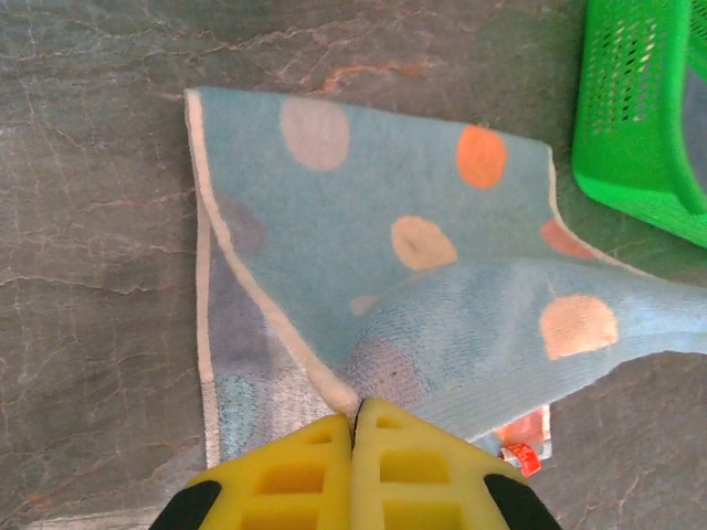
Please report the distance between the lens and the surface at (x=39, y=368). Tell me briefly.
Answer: The depth of the surface at (x=39, y=368) is 19.4 cm.
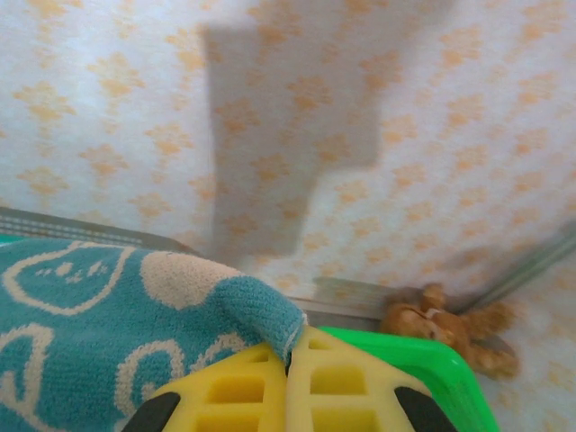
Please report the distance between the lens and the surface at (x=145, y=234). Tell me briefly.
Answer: The depth of the surface at (x=145, y=234) is 57.4 cm.
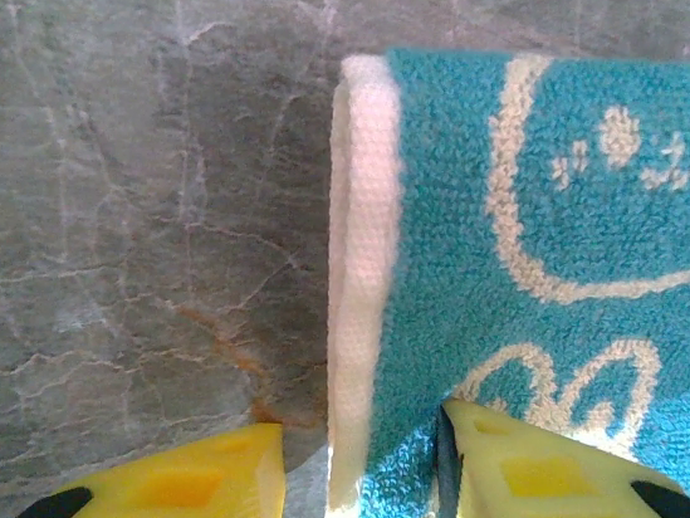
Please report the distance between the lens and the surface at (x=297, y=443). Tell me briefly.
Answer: The depth of the surface at (x=297, y=443) is 9.5 cm.
